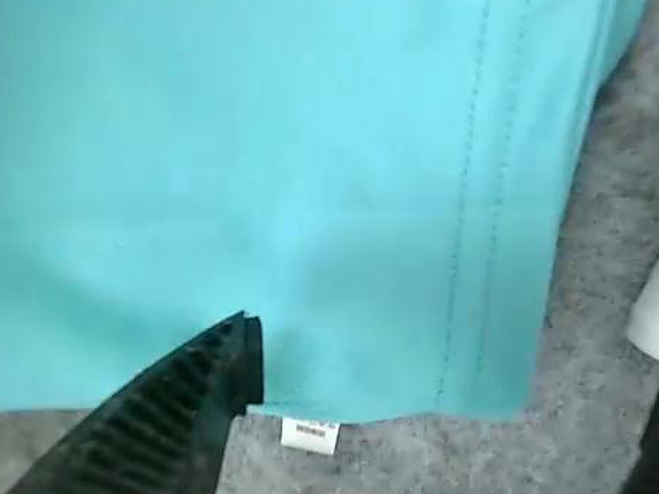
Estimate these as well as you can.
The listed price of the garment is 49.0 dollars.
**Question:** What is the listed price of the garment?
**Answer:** The listed price of the garment is 49.0 dollars.

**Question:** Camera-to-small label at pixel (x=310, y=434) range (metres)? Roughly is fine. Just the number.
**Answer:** 0.17

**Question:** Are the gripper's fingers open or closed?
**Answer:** Open

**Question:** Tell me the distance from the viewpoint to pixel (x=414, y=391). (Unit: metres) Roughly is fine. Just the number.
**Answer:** 0.16

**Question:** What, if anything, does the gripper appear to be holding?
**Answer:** The gripper does not appear to be holding anything.

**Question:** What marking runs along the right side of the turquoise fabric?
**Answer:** Two parallel lines of stitching

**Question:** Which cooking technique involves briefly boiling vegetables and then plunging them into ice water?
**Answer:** Blanching

